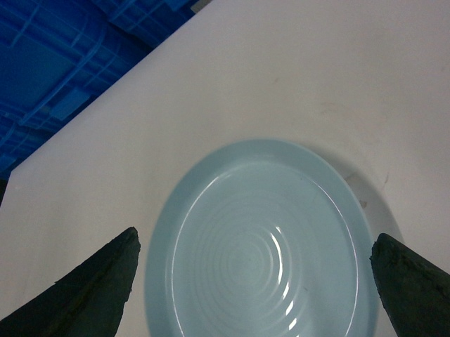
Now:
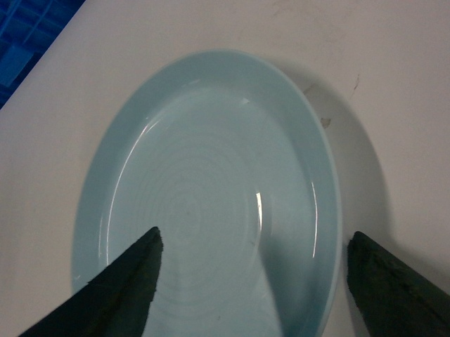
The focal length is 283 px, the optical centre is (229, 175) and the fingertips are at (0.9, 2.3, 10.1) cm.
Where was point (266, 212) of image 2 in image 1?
[317, 266]
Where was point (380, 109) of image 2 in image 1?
[403, 201]
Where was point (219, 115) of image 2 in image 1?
[277, 185]
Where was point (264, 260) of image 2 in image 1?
[315, 304]
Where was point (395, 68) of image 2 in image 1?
[414, 173]
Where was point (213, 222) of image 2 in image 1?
[272, 268]
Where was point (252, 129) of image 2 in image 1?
[305, 200]
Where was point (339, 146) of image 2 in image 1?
[373, 223]
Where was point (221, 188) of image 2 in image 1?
[278, 242]
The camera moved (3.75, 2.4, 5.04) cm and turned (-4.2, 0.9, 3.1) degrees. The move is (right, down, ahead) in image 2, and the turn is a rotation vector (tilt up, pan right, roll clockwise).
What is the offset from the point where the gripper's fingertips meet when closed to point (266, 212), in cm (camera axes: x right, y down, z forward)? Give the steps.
Match in image 1: (317, 266)
Lens distortion: small
Without the rotation = (317, 266) rotated by (4.2, -0.9, -3.1) degrees = (315, 239)
Disparity in x = 315 − 266 = 49 px
Pixels from centre = 315 − 229 = 86 px
Depth = (focal length × move right − pixels from centre × move ahead) ÷ disparity = (283 × 3.75 − 86 × 5.04) ÷ 49 = (1061.25 − 433.44) ÷ 49 = 627.81 ÷ 49 = 12.8 cm
Right of the camera = (x − centre x) × depth ÷ focal length = (266 − 229) × 12.8 ÷ 283 = 1.7 cm
Down from the camera = (y − centre y) × depth ÷ focal length = (212 − 175) × 12.8 ÷ 283 = 1.7 cm
From the fingertips = (right, down, depth) − fingertips = (1.7, 1.7, 12.8) − (0.9, 2.3, 10.1) = (0.8, -0.6, 2.7) cm
Would closing now pinch that exact spot? no
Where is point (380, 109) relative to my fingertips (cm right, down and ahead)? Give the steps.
Match in image 1: (403, 201)
Lens distortion: small
Without the rotation = (403, 201) rotated by (4.2, -0.9, -3.1) degrees = (397, 171)
Disparity in y = 171 − 109 = 62 px
Pixels from centre = 171 − 175 = -4 px
Depth = (focal length × move down − pixels from centre × move ahead) ÷ disparity = (283 × 2.4 − (-4) × 5.04) ÷ 62 = (679.2 − (-20.16)) ÷ 62 = 699.36 ÷ 62 = 11.3 cm
Right of the camera = (x − centre x) × depth ÷ focal length = (380 − 229) × 11.3 ÷ 283 = 6.0 cm
Down from the camera = (y − centre y) × depth ÷ focal length = (109 − 175) × 11.3 ÷ 283 = -2.6 cm
From the fingertips = (right, down, depth) − fingertips = (6.0, -2.6, 11.3) − (0.9, 2.3, 10.1) = (5.1, -4.9, 1.2) cm
Would closing now pinch that exact spot? no
